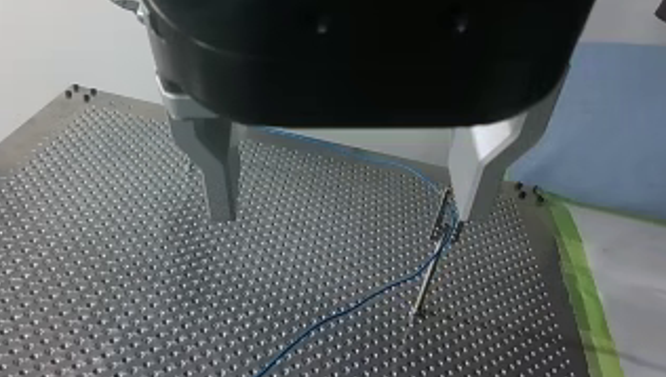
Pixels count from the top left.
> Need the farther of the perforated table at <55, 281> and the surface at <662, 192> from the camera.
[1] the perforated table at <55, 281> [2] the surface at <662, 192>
[2] the surface at <662, 192>
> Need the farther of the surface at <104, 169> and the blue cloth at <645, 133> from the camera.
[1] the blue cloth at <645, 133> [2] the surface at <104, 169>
[1] the blue cloth at <645, 133>
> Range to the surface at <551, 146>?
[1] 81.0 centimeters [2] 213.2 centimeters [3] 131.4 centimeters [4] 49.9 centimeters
[3] 131.4 centimeters
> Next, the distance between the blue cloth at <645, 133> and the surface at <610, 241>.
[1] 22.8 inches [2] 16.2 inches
[2] 16.2 inches
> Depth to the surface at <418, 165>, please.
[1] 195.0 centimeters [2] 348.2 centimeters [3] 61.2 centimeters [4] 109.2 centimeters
[4] 109.2 centimeters
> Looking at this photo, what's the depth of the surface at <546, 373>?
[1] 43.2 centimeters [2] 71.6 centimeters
[2] 71.6 centimeters
